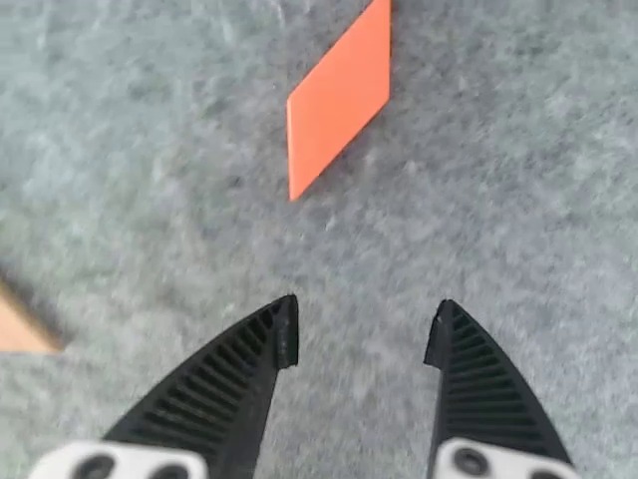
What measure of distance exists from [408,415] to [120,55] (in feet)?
0.573

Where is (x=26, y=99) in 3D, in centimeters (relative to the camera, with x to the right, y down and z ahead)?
(-10.1, -4.8, 16.0)

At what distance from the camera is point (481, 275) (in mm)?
173

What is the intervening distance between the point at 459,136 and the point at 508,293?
6.4cm

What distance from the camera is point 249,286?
175mm

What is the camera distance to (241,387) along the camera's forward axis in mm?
95

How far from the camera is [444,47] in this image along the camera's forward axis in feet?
0.506

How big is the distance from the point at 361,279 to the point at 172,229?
2.91 inches

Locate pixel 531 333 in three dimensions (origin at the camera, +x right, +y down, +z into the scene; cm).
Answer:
(8.5, 3.9, 17.8)

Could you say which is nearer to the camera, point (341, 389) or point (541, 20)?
point (541, 20)

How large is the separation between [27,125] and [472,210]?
16.3cm

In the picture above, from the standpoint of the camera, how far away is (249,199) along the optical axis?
16.7 centimetres

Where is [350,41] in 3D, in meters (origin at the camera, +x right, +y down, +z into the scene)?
(0.012, -0.064, 0.151)

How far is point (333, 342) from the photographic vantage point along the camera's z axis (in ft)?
0.593

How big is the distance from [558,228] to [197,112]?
0.453 ft

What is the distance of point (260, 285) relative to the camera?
0.575 feet

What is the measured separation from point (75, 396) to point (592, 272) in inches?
8.39

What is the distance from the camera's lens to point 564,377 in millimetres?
183

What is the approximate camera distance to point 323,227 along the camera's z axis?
0.169m
